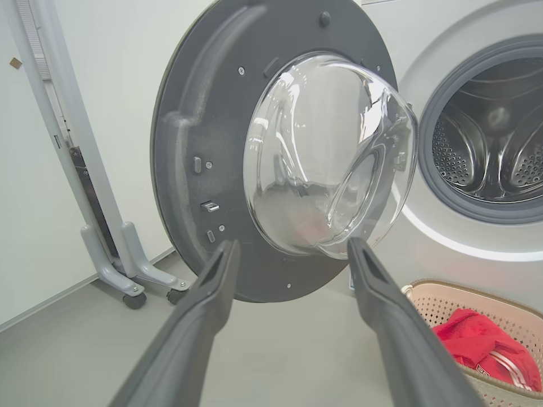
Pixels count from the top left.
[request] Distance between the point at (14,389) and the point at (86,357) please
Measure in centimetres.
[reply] 11.8
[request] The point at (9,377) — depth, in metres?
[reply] 0.493
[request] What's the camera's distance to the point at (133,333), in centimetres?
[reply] 62.4
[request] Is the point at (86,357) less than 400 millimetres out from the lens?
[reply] no
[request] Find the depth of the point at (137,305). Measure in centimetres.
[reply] 68.4
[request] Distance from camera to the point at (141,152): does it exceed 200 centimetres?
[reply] no
